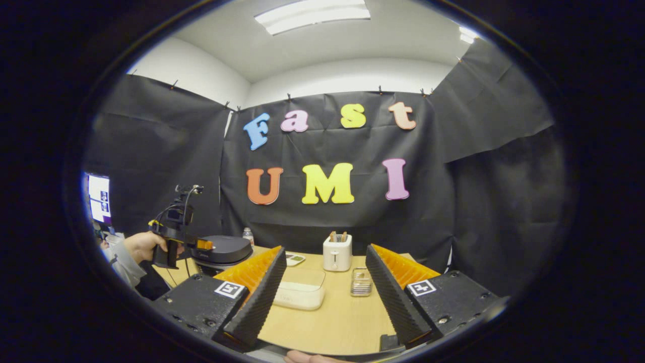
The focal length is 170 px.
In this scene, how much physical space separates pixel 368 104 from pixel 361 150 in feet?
1.52

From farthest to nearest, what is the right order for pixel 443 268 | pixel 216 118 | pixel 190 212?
pixel 216 118
pixel 443 268
pixel 190 212

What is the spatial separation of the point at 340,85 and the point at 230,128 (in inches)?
51.52

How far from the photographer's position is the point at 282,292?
38.7 cm

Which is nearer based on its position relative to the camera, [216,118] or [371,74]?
[216,118]

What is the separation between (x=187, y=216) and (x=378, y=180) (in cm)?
102.2

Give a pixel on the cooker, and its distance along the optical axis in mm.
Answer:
(224, 250), 409 mm

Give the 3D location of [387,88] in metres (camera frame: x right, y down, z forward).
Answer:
(0.581, -0.965, 1.100)

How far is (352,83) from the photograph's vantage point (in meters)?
1.46

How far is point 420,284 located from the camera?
6.5 centimetres

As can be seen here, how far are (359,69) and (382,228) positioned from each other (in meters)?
2.06

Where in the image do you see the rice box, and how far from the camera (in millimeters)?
(300, 292), 386 millimeters

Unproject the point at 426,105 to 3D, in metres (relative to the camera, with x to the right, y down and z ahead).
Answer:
(0.843, -0.726, 0.951)

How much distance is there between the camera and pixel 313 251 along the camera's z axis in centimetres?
103.3

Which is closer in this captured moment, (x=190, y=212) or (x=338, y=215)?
(x=190, y=212)

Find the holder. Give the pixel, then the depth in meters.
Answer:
[361, 282], 0.426 meters

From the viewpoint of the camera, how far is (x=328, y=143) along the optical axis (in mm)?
1134

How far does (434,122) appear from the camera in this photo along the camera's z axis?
939 mm

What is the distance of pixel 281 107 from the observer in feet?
4.03

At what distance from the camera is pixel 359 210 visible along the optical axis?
1.02 m
